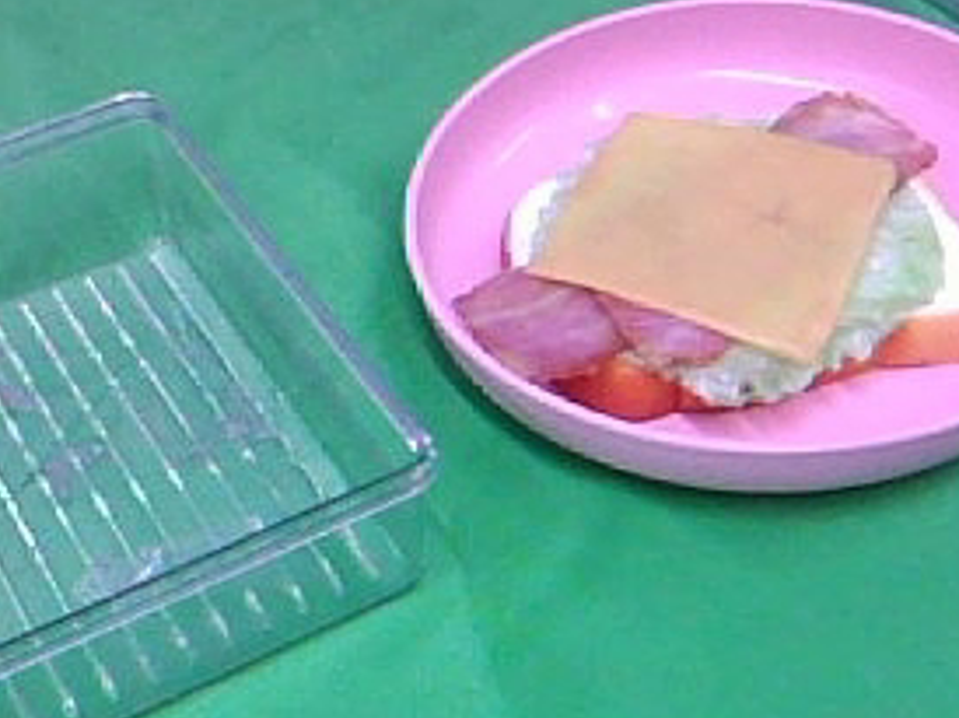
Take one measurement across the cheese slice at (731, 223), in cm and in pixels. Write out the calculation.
Actual size: about 8.9 cm
Edge pixels: (581, 173), (860, 266)
Apparent size = sqrt((860 - 581)^2 + (266 - 173)^2) = 294 px
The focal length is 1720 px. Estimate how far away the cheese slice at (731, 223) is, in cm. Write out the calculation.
Distance from the camera = focal length * actual size / apparent size = 1720 * 8.9 / 294 = 52.1 cm
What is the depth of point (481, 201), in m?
0.547
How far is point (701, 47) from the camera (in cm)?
57.7
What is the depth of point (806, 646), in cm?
44.4
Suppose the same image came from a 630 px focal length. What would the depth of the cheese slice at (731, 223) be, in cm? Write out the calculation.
Distance from the camera = focal length * actual size / apparent size = 630 * 8.9 / 294 = 19.1 cm
